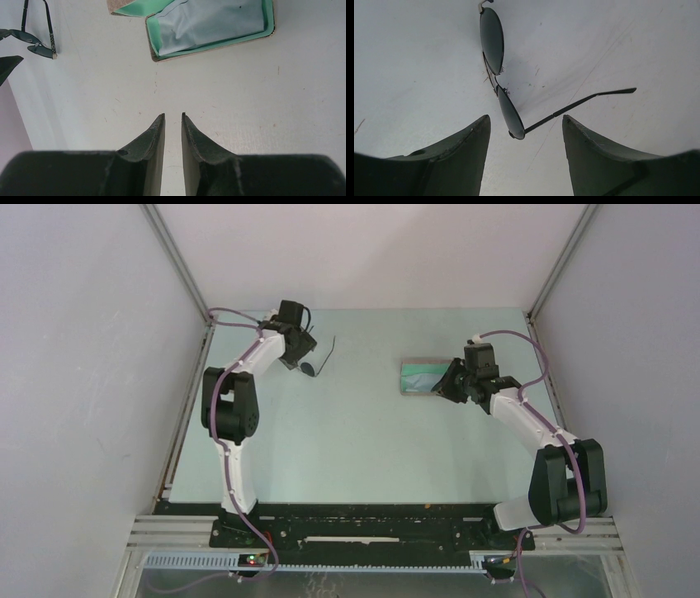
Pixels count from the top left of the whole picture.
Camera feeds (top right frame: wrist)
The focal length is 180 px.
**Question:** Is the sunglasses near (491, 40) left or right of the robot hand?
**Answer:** left

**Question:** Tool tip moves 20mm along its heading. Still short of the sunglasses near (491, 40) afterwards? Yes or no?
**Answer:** yes

